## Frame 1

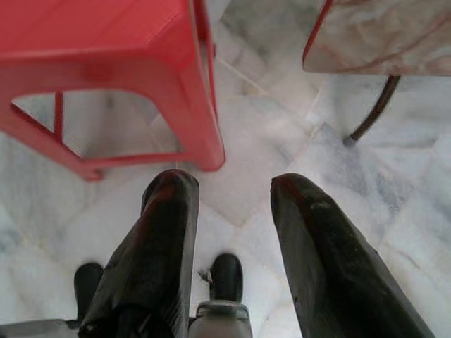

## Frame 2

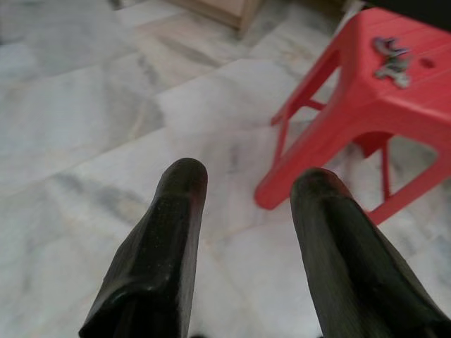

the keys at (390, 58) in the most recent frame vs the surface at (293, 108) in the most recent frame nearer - The keys at (390, 58) in the most recent frame.
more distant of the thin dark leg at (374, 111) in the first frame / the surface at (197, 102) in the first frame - The thin dark leg at (374, 111) in the first frame.
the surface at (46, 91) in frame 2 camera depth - 0.839 m.
